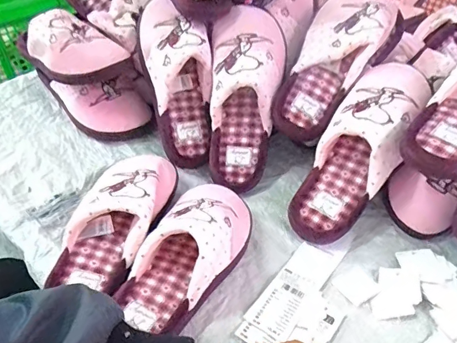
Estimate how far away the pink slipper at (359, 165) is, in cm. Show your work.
Edge pixels: (410, 65), (308, 241)
Actual size across the view ≈ 24.2 cm
Apparent size = sqrt((410 - 308)^2 + (241 - 65)^2) = 203 px
Focal length ≈ 430 px
Depth = focal length * actual size / apparent size = 430 * 24.2 / 203 = 51.3 cm
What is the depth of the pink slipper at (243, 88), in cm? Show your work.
Edge pixels: (247, 4), (242, 193)
Actual size across the view ≈ 24.7 cm
Apparent size = sqrt((247 - 242)^2 + (193 - 4)^2) = 189 px
Depth = focal length * actual size / apparent size = 430 * 24.7 / 189 = 56.2 cm
